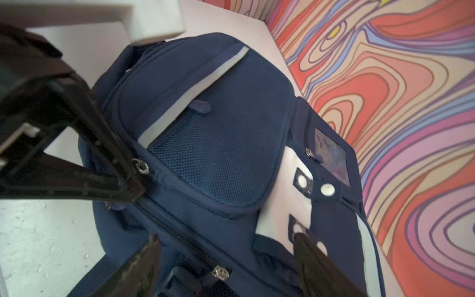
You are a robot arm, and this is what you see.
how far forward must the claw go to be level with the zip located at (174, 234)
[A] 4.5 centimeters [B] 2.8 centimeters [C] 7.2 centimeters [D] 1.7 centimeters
B
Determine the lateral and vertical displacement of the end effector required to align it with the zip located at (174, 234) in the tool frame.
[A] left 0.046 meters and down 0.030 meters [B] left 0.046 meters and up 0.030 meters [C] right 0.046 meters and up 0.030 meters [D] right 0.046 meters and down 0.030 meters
A
